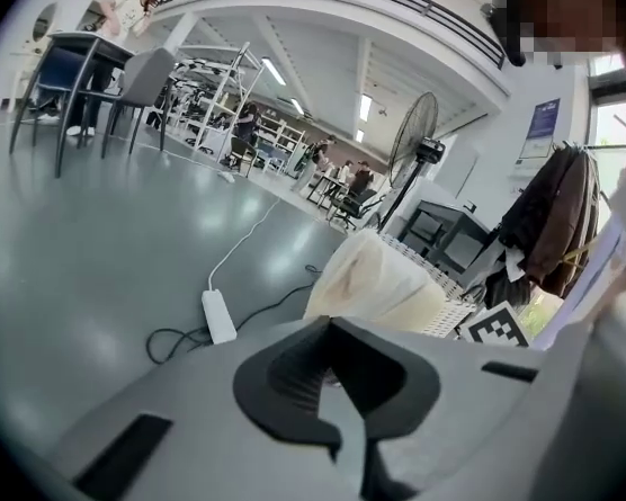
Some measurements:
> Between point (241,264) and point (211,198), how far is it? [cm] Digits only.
68.1
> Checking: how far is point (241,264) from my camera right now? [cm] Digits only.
70.7
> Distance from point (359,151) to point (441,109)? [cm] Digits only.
303.6
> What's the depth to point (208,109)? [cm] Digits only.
176.6
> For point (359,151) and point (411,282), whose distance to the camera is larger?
point (359,151)
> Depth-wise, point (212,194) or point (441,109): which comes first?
point (212,194)
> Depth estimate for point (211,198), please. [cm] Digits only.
106.9
